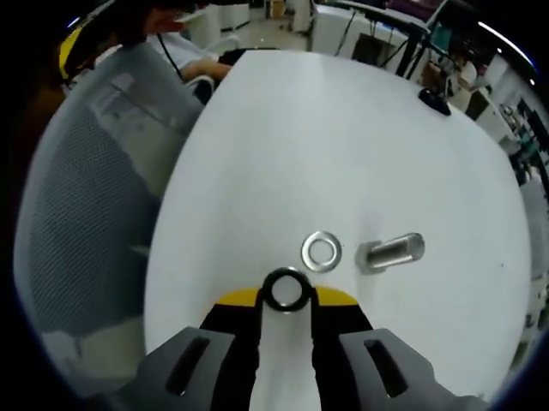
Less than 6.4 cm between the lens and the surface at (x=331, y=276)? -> no
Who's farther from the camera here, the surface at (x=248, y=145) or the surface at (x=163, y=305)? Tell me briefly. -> The surface at (x=248, y=145), by depth.
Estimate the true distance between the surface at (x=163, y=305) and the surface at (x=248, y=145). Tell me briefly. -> Just about 19.1 cm.
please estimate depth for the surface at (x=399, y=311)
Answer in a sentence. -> The depth is 13.0 cm.
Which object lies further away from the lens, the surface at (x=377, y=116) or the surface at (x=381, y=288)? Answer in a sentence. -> I think the surface at (x=377, y=116).
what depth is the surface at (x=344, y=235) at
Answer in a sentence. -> The depth is 15.8 cm.
